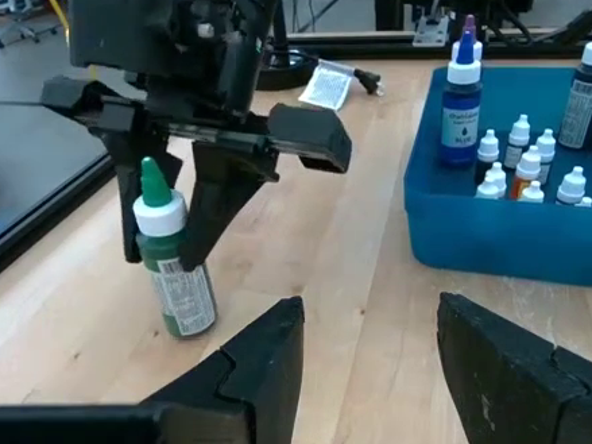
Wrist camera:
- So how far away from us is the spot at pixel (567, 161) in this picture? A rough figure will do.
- That's 16 inches.
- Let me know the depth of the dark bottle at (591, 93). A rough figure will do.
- The dark bottle at (591, 93) sits about 16 inches away.
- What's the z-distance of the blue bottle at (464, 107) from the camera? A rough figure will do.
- Its depth is about 15 inches.
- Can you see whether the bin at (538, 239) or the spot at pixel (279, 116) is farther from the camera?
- The farther one is the bin at (538, 239).
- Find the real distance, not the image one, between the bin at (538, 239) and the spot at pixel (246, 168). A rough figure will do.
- Estimated: 8 inches.
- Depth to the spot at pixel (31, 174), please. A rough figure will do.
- Estimated at 83 inches.
